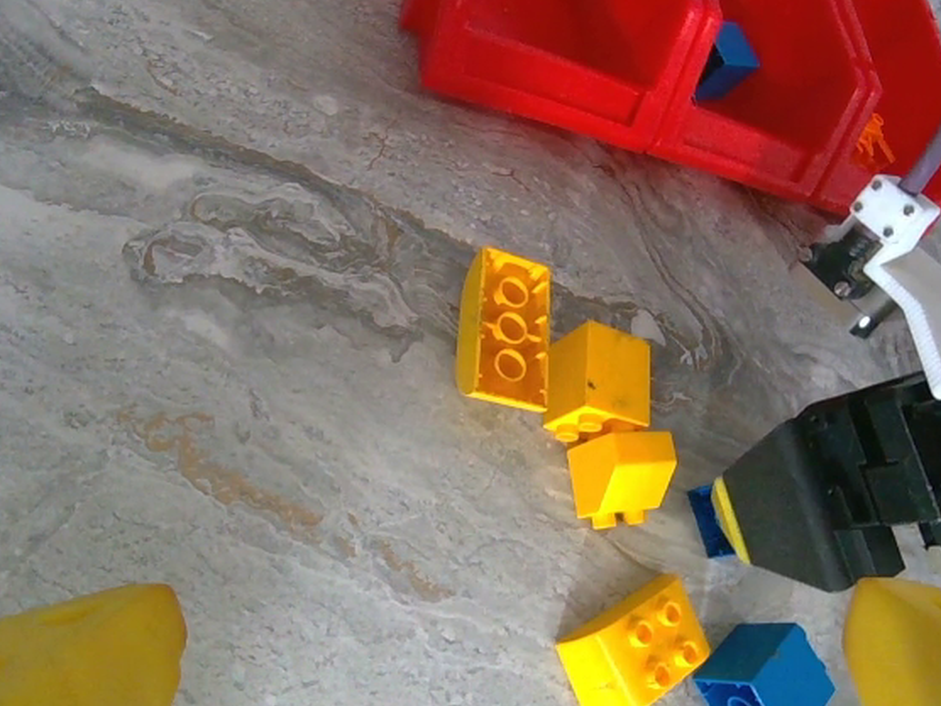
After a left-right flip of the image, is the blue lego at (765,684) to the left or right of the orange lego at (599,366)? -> left
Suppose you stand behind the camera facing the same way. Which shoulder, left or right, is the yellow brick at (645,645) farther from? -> left
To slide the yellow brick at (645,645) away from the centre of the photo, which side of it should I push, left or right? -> left
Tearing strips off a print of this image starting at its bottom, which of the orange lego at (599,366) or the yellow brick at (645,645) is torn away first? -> the yellow brick
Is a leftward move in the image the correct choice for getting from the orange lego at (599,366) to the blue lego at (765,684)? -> no
